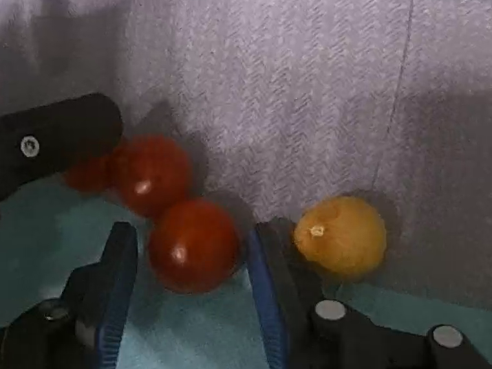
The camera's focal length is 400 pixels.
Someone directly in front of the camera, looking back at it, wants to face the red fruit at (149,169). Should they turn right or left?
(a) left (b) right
b
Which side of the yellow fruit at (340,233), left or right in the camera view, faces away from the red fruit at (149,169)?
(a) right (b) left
a
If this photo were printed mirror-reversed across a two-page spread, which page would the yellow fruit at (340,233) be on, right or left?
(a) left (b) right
a
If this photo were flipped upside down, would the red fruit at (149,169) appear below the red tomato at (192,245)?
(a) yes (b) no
a
